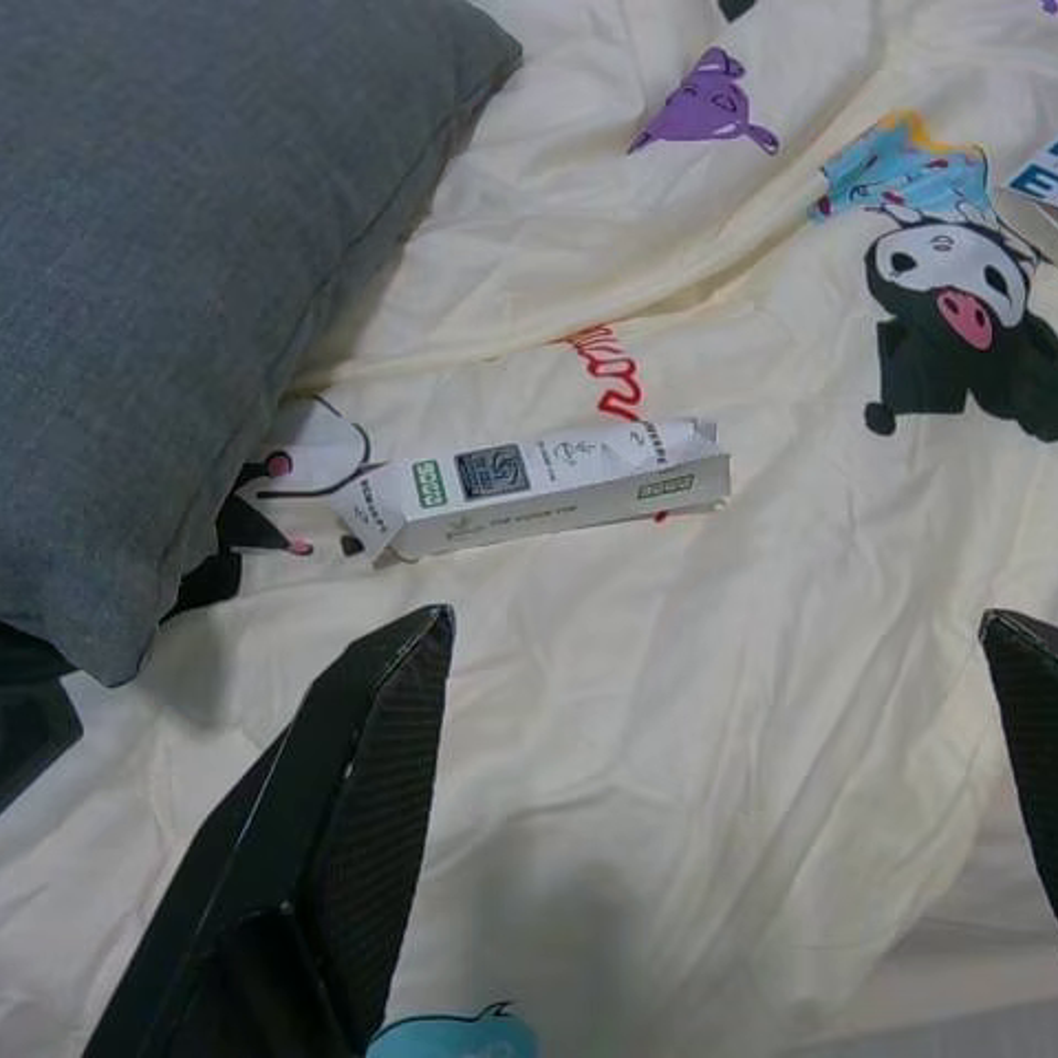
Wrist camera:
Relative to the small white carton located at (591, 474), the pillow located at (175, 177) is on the left in the image.
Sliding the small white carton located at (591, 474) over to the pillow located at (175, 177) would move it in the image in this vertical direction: up.
